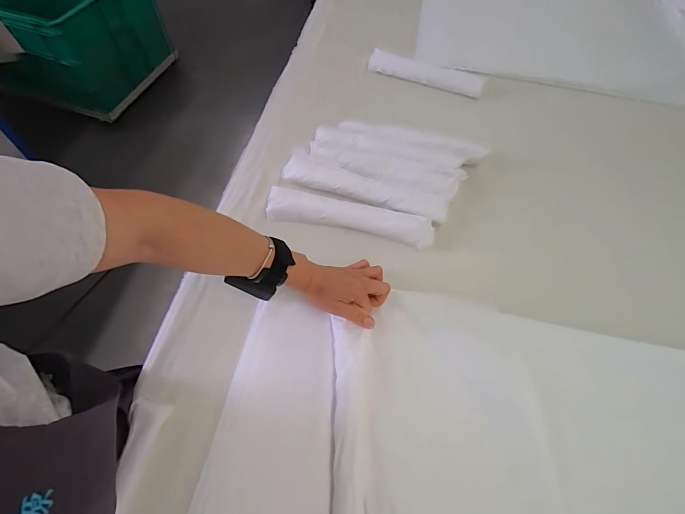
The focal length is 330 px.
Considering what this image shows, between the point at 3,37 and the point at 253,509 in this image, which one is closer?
the point at 253,509

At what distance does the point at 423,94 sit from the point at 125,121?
156.4 centimetres

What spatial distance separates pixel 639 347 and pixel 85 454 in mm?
642

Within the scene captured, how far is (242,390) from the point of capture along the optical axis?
1.385 ft

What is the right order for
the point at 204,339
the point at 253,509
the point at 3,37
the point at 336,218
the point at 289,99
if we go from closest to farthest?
1. the point at 253,509
2. the point at 204,339
3. the point at 336,218
4. the point at 289,99
5. the point at 3,37

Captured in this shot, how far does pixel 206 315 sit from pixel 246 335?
0.218ft

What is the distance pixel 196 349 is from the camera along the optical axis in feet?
1.459

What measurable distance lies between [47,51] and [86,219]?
65.77 inches

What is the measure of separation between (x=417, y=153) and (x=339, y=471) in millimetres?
496

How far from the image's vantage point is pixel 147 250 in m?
0.309

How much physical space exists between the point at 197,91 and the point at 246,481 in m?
1.878

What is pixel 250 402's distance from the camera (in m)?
0.419

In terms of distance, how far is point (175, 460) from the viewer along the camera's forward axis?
1.381ft

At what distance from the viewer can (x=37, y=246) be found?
19.6 cm

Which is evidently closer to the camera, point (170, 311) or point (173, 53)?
point (170, 311)

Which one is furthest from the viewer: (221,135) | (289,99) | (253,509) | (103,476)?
(221,135)

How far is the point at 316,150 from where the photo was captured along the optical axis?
0.593 m

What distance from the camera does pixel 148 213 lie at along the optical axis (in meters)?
0.304

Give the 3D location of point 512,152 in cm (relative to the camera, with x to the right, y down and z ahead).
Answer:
(32.5, -20.0, 63.9)

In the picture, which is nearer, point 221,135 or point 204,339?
point 204,339

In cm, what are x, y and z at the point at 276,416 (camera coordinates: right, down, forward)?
(-8.2, 20.0, 41.8)

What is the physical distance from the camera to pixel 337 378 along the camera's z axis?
425 millimetres

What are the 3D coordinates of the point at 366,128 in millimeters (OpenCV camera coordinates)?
(45, -246, 635)
